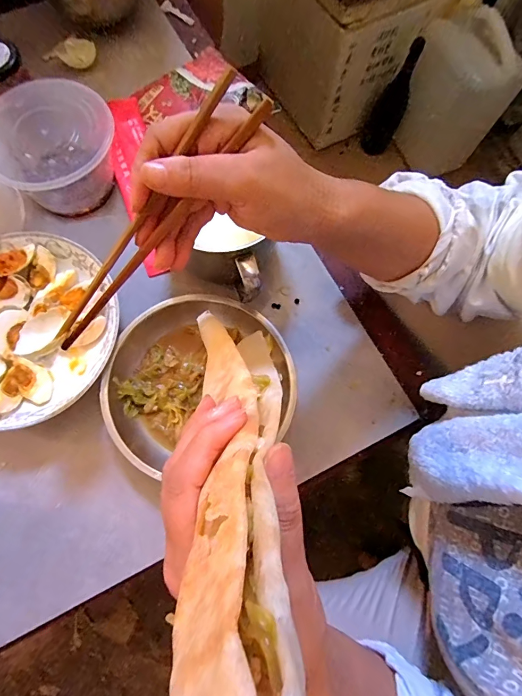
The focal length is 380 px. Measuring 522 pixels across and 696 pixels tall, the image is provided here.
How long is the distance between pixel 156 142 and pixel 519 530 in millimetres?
358

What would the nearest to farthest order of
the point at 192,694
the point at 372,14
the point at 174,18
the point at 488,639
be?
the point at 192,694, the point at 488,639, the point at 174,18, the point at 372,14

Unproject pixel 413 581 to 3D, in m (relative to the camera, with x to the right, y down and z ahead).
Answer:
(0.167, 0.259, 0.432)

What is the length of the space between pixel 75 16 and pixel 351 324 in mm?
574

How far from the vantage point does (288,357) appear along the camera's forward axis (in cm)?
39.0

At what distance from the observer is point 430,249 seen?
313 mm

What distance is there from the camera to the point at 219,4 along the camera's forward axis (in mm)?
707

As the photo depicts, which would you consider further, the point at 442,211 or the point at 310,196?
the point at 442,211

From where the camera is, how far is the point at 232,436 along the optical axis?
182 millimetres

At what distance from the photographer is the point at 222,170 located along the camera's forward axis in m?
0.208

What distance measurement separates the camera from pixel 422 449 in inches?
13.35

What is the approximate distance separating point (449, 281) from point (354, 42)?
799 millimetres

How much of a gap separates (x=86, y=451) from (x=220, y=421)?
26.6cm

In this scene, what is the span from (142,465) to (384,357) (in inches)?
11.18

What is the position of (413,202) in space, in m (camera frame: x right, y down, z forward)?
(0.119, -0.115, 0.306)

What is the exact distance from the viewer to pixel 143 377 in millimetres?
398

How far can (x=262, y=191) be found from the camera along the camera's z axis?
0.214 metres

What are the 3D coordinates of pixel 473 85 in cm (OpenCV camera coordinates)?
(47.0, -58.4, 87.2)

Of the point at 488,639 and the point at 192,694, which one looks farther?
the point at 488,639

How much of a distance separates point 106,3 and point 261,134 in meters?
0.522

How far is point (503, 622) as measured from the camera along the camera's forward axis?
25.3cm

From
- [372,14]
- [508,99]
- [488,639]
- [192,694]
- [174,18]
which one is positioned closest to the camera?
[192,694]
